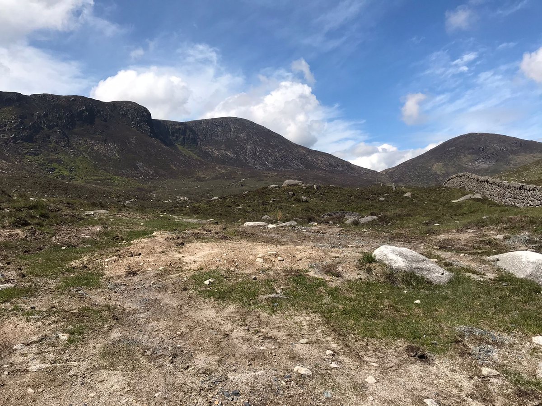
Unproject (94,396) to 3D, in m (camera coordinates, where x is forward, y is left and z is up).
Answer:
(5.43, 3.39, -3.72)

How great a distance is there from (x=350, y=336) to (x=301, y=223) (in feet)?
63.3

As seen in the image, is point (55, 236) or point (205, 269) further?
point (55, 236)

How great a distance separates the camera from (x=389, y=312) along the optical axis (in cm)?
941

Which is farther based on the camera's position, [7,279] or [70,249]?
[70,249]

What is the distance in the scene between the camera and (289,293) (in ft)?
35.0

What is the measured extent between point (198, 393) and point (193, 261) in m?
8.94

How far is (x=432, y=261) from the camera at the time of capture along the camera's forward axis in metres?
12.9

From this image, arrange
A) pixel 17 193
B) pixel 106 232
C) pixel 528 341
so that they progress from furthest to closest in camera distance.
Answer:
pixel 17 193, pixel 106 232, pixel 528 341

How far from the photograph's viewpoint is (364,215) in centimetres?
2880

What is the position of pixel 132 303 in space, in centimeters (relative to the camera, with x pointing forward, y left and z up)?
(988, 485, -353)

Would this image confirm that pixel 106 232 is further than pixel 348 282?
Yes

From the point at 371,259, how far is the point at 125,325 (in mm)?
10090

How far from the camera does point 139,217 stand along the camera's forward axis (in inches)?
1026

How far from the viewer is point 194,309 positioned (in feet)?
31.2

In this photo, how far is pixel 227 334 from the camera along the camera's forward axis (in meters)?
7.93

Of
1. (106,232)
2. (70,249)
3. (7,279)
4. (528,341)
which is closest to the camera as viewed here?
(528,341)

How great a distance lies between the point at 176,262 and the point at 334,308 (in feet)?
26.9

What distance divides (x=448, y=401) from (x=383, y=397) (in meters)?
1.22

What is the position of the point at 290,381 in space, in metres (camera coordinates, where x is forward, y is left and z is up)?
(6.02, -0.41, -3.81)

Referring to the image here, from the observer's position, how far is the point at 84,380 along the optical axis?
19.3 feet

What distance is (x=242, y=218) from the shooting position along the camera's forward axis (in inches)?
1193

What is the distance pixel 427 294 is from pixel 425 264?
6.61 ft
